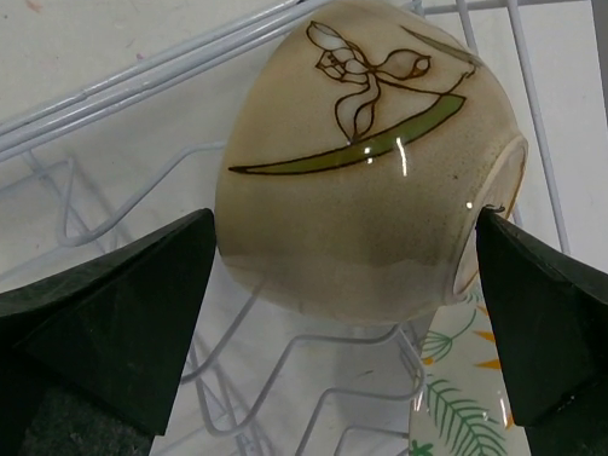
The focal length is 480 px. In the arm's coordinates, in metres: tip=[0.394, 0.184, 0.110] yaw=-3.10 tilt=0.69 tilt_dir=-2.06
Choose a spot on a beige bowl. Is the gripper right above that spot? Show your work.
Beige bowl: pixel (376, 136)
Where the gripper would land: (343, 222)
Error right in the image ≈ 0.002 m
Error up in the image ≈ 0.033 m
Image right, in the arm's axes = (cos(yaw), sin(yaw)) = (cos(-3.10), sin(-3.10)) = (-0.999, -0.042)
Image up, in the arm's axes = (-sin(yaw), cos(yaw)) = (0.042, -0.999)
Move = error right × image right + error up × image up = 0.002 × (-0.999, -0.042) + 0.033 × (0.042, -0.999) = (-0.001, -0.033) m
Goal = tip + move = (0.394, 0.184) + (-0.001, -0.033) = (0.393, 0.151) m
Distance to move = √((-0.001)² + (-0.033)²) = 0.033 m
Lined up (within 0.02 m)? 0.033 ≥ 0.02, so no
